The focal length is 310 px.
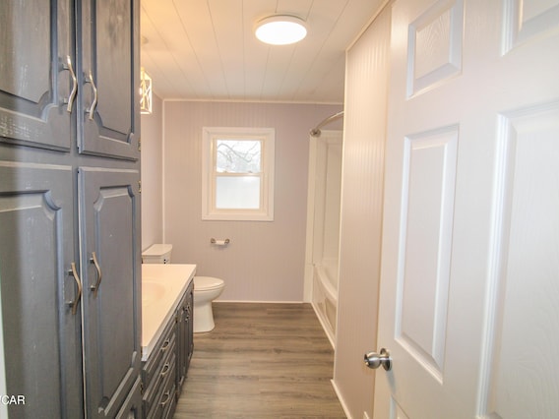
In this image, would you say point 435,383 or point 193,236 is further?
point 193,236

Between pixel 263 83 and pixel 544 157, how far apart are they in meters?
2.71

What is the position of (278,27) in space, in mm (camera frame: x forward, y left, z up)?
(1726, 11, 1009)

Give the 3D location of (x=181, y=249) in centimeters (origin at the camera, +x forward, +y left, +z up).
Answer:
(371, 118, -48)

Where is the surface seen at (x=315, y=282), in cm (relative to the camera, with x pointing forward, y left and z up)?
(379, -43, -88)

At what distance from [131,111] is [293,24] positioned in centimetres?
110

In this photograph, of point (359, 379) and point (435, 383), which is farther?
point (359, 379)

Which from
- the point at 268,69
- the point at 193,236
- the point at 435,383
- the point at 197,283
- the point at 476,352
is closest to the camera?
the point at 476,352

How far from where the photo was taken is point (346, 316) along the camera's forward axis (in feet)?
6.94

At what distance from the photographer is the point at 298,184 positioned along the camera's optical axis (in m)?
3.76

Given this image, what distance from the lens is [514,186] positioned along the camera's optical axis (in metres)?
0.57

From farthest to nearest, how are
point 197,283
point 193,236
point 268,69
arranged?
point 193,236 → point 197,283 → point 268,69

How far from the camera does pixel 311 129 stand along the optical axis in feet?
12.1

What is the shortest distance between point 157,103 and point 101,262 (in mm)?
2997

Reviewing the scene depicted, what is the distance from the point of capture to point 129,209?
1048 millimetres

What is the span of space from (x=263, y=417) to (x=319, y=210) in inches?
90.7

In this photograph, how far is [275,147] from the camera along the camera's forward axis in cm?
369

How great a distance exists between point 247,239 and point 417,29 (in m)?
3.12

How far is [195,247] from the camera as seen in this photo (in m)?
3.72

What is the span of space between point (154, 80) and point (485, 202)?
2.96 metres

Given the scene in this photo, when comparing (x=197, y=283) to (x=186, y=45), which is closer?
(x=186, y=45)

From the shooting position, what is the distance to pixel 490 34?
2.04ft

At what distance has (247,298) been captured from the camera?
12.6ft
